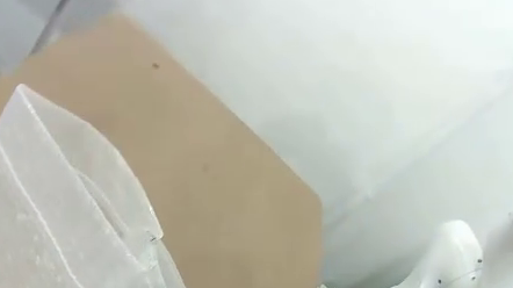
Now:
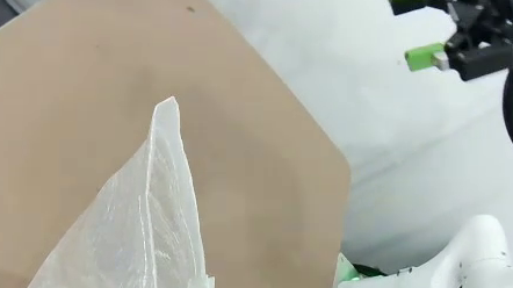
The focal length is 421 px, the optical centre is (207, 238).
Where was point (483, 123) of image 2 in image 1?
[446, 143]
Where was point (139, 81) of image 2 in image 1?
[114, 132]
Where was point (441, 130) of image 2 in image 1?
[407, 157]
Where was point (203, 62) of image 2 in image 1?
[171, 112]
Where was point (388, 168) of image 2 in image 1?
[361, 202]
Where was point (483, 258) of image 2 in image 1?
[458, 263]
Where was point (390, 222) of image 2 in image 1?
[371, 255]
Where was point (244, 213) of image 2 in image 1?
[221, 245]
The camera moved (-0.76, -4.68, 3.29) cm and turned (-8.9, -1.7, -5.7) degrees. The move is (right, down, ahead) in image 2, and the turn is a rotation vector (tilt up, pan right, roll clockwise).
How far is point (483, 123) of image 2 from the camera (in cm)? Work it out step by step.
Match in image 1: (446, 143)
Lens distortion: too large to triangulate
Depth by eye ≈ 98.6 cm
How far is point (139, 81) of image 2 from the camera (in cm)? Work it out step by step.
Match in image 1: (114, 132)
Lens distortion: too large to triangulate
Depth by eye ≈ 51.7 cm
